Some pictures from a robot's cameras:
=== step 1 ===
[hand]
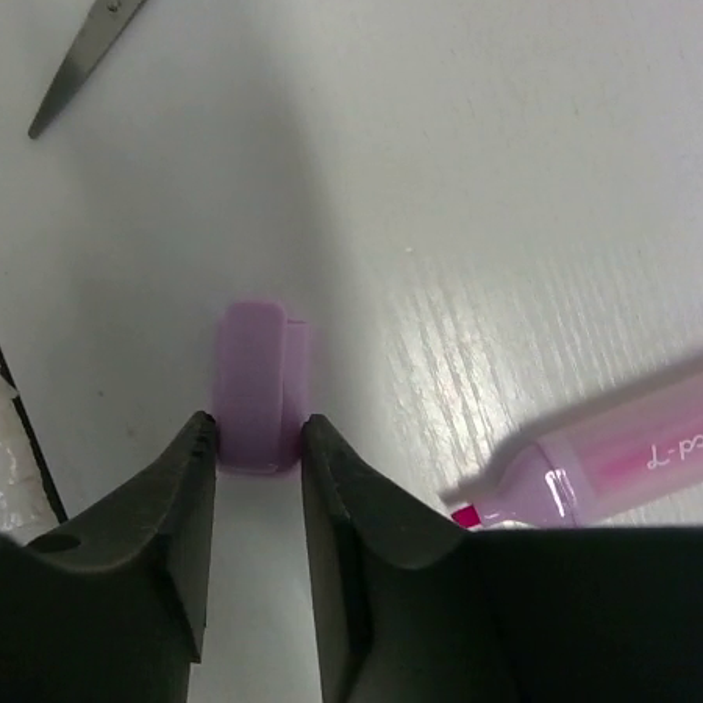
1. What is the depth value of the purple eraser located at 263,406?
142 mm
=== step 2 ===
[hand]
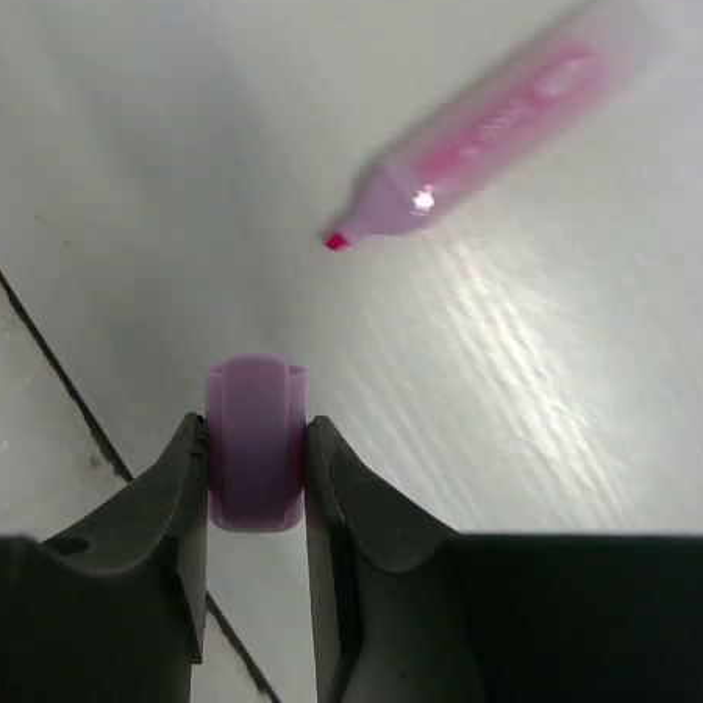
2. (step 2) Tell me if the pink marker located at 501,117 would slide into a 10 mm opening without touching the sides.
no
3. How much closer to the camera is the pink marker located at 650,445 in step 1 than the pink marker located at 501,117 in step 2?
32 mm
